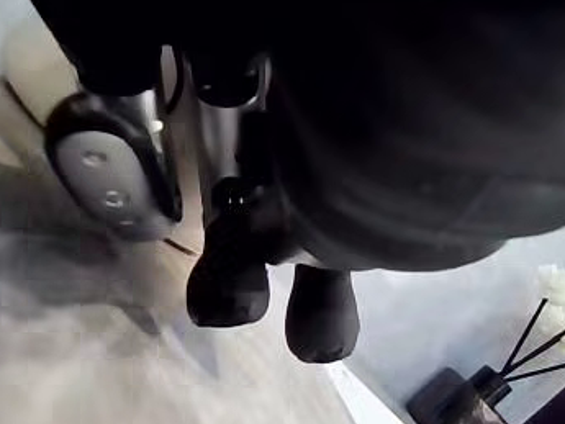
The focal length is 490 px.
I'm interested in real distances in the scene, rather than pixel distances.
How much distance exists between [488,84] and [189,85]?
0.069 metres

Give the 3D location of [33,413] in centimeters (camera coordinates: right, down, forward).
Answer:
(-3.2, 2.6, 6.4)

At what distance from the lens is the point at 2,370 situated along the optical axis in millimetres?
65

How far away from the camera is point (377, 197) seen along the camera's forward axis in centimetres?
6.2

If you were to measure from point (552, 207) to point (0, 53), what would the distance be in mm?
166

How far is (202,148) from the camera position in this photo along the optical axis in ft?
0.366

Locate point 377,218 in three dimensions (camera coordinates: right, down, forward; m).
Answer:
(0.013, 0.001, 0.065)

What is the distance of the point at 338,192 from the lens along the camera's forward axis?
64mm

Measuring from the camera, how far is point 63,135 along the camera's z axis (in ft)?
0.296

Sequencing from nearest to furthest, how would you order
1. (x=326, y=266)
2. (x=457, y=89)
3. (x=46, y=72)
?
(x=457, y=89)
(x=326, y=266)
(x=46, y=72)

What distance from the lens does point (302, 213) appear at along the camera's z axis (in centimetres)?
7.2

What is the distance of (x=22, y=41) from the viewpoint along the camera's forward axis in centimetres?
16.9

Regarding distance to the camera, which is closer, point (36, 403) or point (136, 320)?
point (36, 403)

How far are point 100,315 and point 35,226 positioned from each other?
2.6 cm

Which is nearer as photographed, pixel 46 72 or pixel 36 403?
pixel 36 403

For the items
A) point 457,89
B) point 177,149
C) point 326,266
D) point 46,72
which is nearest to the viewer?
point 457,89

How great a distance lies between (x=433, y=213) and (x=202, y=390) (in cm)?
6.7

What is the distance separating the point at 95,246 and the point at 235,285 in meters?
0.037

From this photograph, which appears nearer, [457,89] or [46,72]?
[457,89]

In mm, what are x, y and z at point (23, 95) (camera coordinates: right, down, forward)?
(-81, -36, 165)

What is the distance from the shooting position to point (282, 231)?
10.0 cm

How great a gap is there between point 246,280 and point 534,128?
0.240ft

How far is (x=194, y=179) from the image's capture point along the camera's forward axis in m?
0.131
